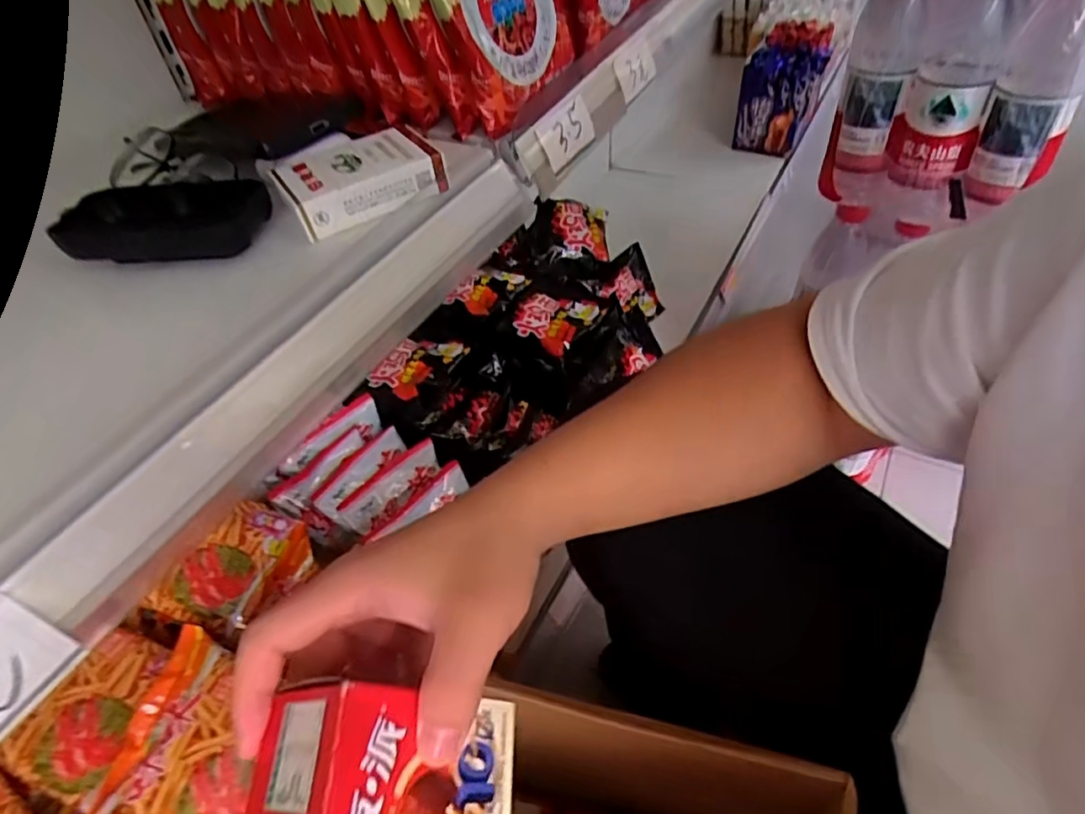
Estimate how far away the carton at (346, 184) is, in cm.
36.0
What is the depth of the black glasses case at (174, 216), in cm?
35.0
